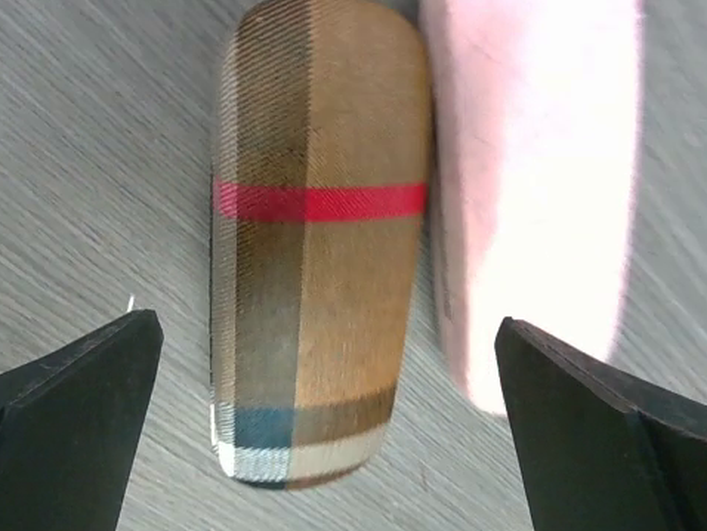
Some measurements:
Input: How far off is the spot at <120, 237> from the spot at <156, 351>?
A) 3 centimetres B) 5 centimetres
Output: B) 5 centimetres
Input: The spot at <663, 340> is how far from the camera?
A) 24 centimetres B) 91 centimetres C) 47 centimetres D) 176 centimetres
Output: A) 24 centimetres
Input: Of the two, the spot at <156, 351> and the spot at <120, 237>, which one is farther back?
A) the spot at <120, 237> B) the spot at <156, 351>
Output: A) the spot at <120, 237>
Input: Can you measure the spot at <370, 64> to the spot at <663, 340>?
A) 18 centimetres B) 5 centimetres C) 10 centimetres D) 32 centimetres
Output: A) 18 centimetres
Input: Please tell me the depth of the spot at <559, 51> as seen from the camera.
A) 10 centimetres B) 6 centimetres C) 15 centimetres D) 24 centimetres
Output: C) 15 centimetres
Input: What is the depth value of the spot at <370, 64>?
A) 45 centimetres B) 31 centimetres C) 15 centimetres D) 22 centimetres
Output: C) 15 centimetres
